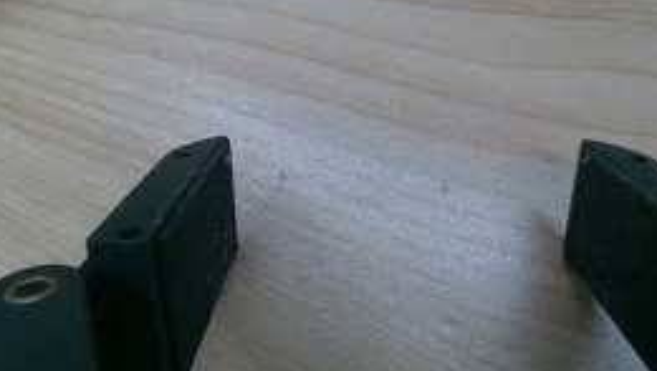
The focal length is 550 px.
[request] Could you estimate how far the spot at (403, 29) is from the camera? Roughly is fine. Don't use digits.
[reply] thirteen centimetres
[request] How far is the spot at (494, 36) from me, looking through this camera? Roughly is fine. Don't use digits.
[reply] thirteen centimetres
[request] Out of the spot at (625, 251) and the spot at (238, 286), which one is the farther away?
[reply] the spot at (238, 286)
